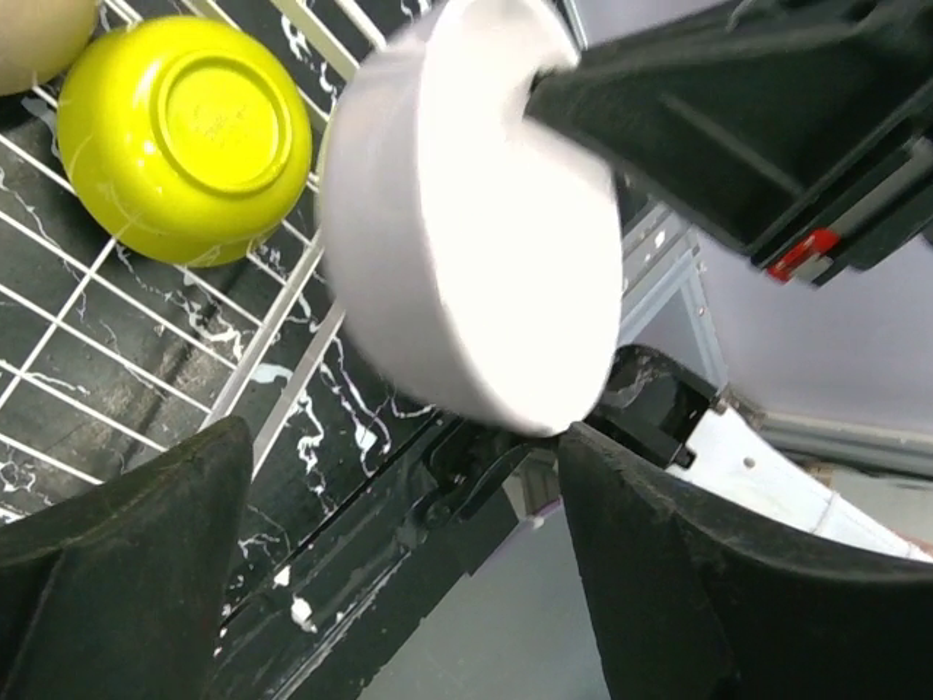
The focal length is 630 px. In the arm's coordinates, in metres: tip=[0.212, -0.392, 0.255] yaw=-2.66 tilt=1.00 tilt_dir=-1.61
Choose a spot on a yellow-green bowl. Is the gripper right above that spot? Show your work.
Yellow-green bowl: pixel (185, 134)
Spot straight below the gripper: (135, 367)
Offset right in the picture ≈ -0.003 m
Offset up in the picture ≈ 0.101 m
Picture right, in the arm's axes = (cos(yaw), sin(yaw)) = (cos(-2.66), sin(-2.66)) = (-0.886, -0.463)
Picture up, in the arm's axes = (-sin(yaw), cos(yaw)) = (0.463, -0.886)
Move = offset right × picture right + offset up × picture up = -0.003 × (-0.886, -0.463) + 0.101 × (0.463, -0.886) = (0.049, -0.088) m
Target = tip + move = (0.212, -0.392) + (0.049, -0.088) = (0.261, -0.480) m
Length of the move = √(0.049² + (-0.088)²) = 0.101 m
Lined up (within 0.02 m)? 0.101 ≥ 0.02, so no
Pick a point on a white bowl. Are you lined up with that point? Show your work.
White bowl: pixel (468, 203)
Spot straight below the gripper: (135, 367)
Offset right in the picture ≈ 0.038 m
Offset up in the picture ≈ 0.060 m
Picture right, in the arm's axes = (cos(yaw), sin(yaw)) = (cos(-2.66), sin(-2.66)) = (-0.886, -0.463)
Picture up, in the arm's axes = (-sin(yaw), cos(yaw)) = (0.463, -0.886)
Move = offset right × picture right + offset up × picture up = 0.038 × (-0.886, -0.463) + 0.060 × (0.463, -0.886) = (-0.006, -0.071) m
Target = tip + move = (0.212, -0.392) + (-0.006, -0.071) = (0.206, -0.463) m
Length of the move = √((-0.006)² + (-0.071)²) = 0.071 m
Lined up (within 0.02 m)? 0.071 ≥ 0.02, so no
